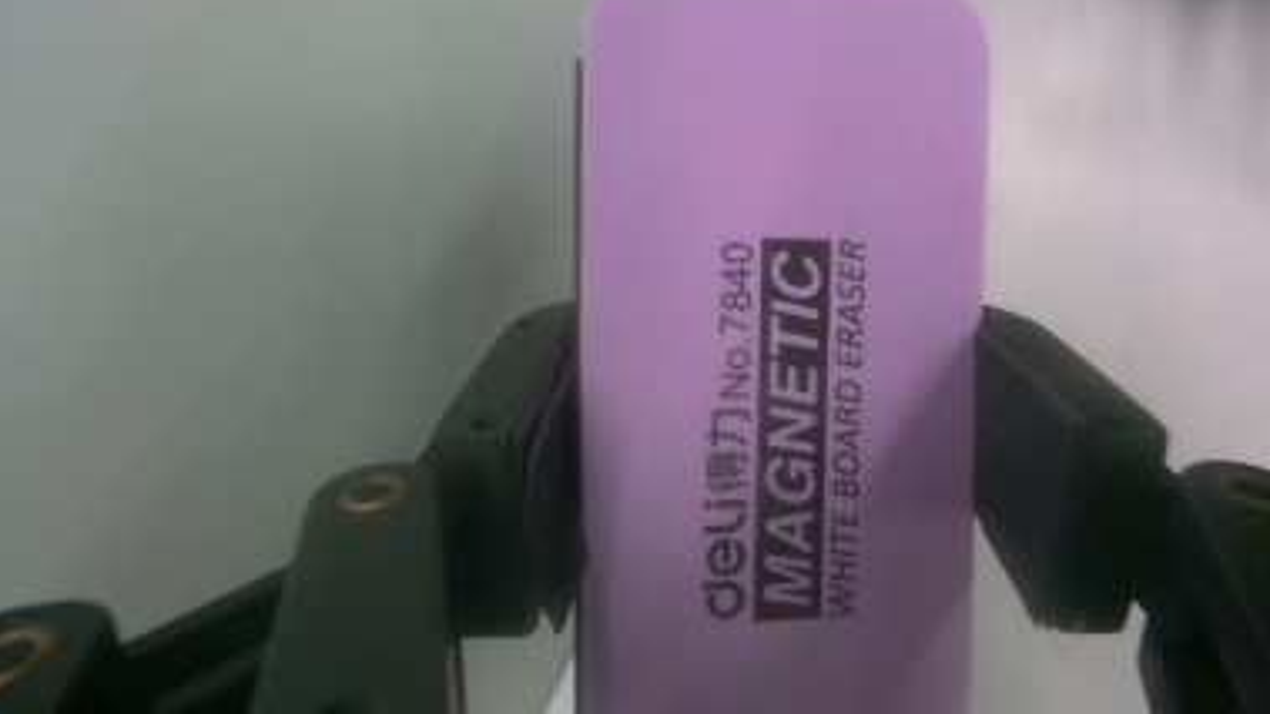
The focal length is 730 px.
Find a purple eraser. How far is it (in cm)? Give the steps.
Position in the image: (789, 85)
Edges: (580, 336), (969, 346)
Apparent size = sqrt((969 - 580)^2 + (346 - 336)^2) = 389 px
Actual size ≈ 4.4 cm
Depth = focal length * actual size / apparent size = 730 * 4.4 / 389 = 8.3 cm
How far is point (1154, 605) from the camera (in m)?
0.067
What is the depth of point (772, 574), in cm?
7.9
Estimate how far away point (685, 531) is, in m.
0.078
